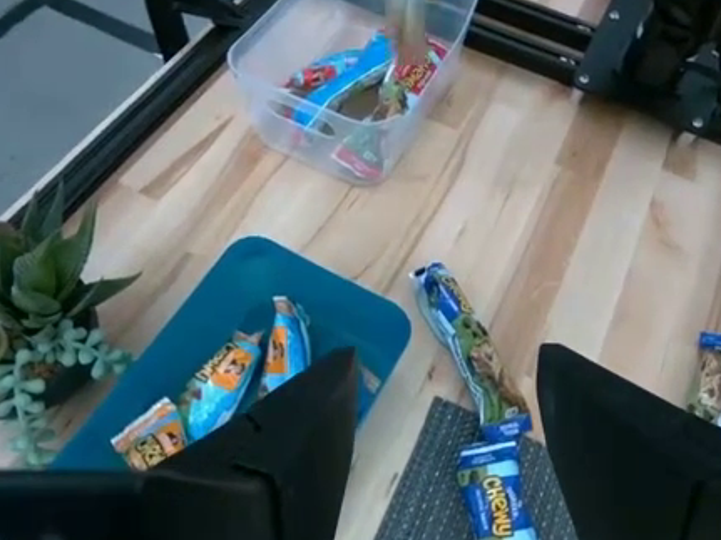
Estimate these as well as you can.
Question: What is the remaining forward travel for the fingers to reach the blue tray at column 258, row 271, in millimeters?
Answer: 242mm or so.

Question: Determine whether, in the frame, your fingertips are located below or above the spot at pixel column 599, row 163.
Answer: The fingertips appear below the spot at pixel column 599, row 163 in the frame.

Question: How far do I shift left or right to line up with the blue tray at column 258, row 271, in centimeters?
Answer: 10.6cm to the left to line up with the blue tray at column 258, row 271.

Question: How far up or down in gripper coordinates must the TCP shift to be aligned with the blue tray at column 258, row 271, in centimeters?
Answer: The gripper's vertical error to the blue tray at column 258, row 271, expressed in its own frame, is 6.3cm down.

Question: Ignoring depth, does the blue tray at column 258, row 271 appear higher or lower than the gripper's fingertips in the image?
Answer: The blue tray at column 258, row 271 is higher in the image.

